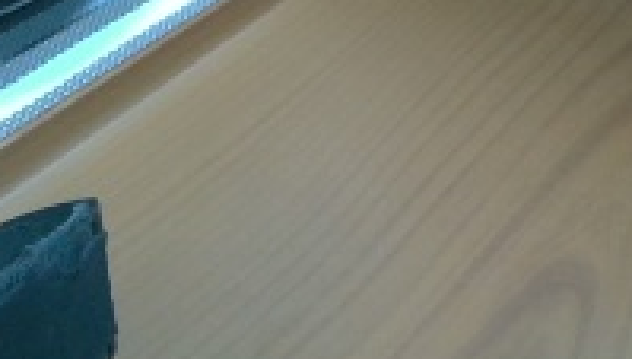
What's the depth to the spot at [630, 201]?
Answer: 7.9 in
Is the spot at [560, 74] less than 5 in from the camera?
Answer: No
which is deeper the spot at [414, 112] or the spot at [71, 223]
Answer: The spot at [414, 112]
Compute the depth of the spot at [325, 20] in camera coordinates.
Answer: 10.0 in
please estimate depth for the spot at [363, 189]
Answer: 7.9 in
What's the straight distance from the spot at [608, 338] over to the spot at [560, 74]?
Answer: 4.2 in
